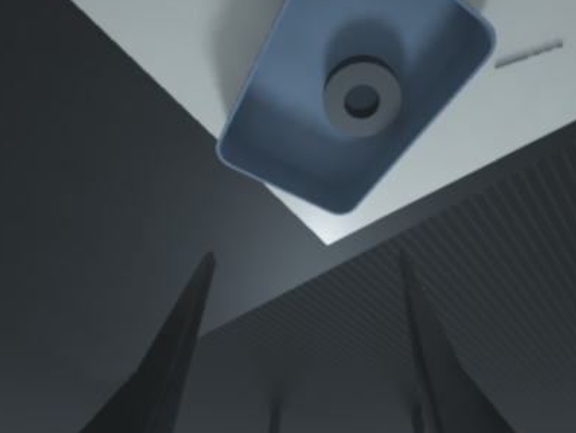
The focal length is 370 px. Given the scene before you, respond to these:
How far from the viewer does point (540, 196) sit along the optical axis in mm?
1205

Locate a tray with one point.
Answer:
(337, 26)

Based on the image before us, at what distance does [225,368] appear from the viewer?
221.3 cm

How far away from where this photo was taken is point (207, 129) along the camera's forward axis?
1.262 ft

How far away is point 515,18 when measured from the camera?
0.285m

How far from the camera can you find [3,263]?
0.559 m

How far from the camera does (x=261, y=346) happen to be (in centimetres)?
202.0

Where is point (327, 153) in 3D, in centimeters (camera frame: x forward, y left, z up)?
(38.6, -4.4, 6.5)

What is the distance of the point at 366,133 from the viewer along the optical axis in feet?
1.129

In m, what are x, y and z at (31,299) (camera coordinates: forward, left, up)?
(0.615, 0.380, -0.126)

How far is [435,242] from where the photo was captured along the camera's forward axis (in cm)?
140.0
